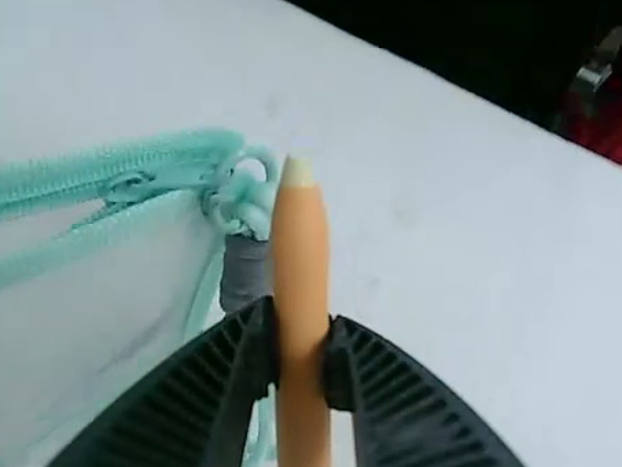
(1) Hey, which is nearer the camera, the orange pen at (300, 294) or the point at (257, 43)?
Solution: the orange pen at (300, 294)
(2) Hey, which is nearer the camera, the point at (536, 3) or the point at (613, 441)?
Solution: the point at (613, 441)
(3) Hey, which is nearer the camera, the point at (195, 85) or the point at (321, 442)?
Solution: the point at (321, 442)
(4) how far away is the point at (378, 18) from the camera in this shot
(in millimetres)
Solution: approximately 673 mm
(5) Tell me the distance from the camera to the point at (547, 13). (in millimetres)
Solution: approximately 606 mm
